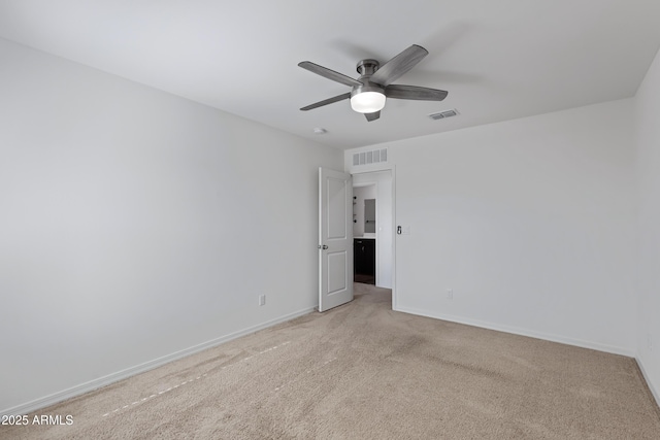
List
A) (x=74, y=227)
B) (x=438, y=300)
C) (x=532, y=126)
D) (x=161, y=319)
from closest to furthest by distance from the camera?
(x=74, y=227) < (x=161, y=319) < (x=532, y=126) < (x=438, y=300)

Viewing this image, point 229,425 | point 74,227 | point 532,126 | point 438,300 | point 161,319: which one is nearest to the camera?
point 229,425

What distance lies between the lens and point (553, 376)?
2586 mm

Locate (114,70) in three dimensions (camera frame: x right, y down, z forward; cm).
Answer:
(-169, -118, 248)

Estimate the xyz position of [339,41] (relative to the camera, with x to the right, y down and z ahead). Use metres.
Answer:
(0.06, -1.17, 2.06)

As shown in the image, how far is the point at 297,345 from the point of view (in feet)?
10.6

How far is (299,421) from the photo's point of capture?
2.00 m

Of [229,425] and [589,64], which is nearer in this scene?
[229,425]

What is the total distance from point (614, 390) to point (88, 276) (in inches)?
160

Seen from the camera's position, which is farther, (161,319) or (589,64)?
(161,319)

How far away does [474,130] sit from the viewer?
12.8ft

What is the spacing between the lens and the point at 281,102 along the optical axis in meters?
3.10

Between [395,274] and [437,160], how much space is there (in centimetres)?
168

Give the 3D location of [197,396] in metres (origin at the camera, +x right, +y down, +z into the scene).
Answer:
(-0.97, 1.29, 2.30)

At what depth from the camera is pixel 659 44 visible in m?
2.11

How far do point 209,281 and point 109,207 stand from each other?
1.14 meters

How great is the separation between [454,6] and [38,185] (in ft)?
9.48

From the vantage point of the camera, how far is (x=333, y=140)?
14.7 feet

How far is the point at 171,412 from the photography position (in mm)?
2100

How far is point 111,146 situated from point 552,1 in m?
3.13

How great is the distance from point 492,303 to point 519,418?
6.12 feet

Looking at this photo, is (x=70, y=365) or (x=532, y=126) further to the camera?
(x=532, y=126)

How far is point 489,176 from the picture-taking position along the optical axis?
3.78 m
